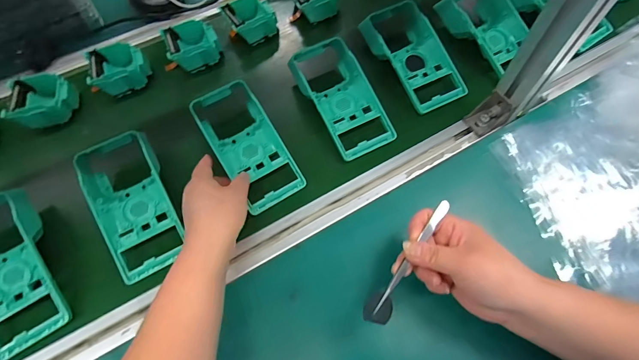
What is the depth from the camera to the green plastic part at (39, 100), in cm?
49.1
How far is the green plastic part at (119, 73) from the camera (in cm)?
51.6
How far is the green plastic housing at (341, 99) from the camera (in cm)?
45.7
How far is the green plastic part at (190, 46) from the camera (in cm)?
53.4
